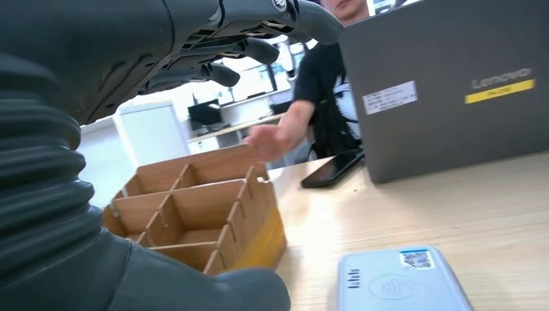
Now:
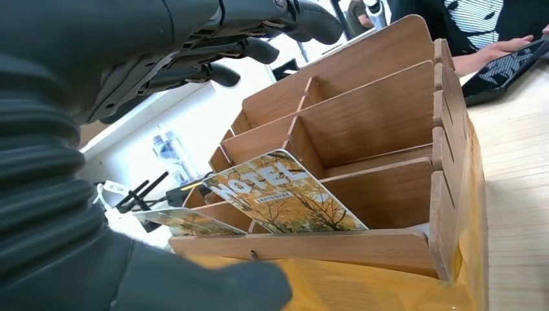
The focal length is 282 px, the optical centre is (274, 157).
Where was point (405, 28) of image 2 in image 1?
[242, 150]
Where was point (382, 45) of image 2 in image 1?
[232, 155]
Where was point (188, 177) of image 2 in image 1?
hidden
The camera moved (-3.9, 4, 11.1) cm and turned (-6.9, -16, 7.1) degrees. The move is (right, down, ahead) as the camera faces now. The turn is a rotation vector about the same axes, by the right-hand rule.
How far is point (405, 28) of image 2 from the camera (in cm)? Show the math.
Match in image 1: (242, 150)
Lens distortion: small
Corrected for the turn = (242, 150) rotated by (6.9, 16, -7.1) degrees = (318, 115)
Shift in x = 318 - 405 = -87 px
Pixels from centre = 318 - 274 = 44 px
Depth = (focal length * move right - pixels from centre * move ahead) / shift = (282 * (-3.9) - 44 * 11.1) / (-87) = (-1099.8 - 488.4) / (-87) = -1588.2 / (-87) = 18.3 cm
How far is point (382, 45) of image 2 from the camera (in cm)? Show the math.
Match in image 1: (232, 155)
Lens distortion: small
Corrected for the turn = (232, 155) rotated by (6.9, 16, -7.1) degrees = (309, 121)
Shift in y = 121 - 45 = 76 px
Pixels from centre = 121 - 157 = -36 px
Depth = (focal length * move down - pixels from centre * move ahead) / shift = (282 * 4 - (-36) * 11.1) / 76 = (1128 - (-399.6)) / 76 = 1527.6 / 76 = 20.1 cm
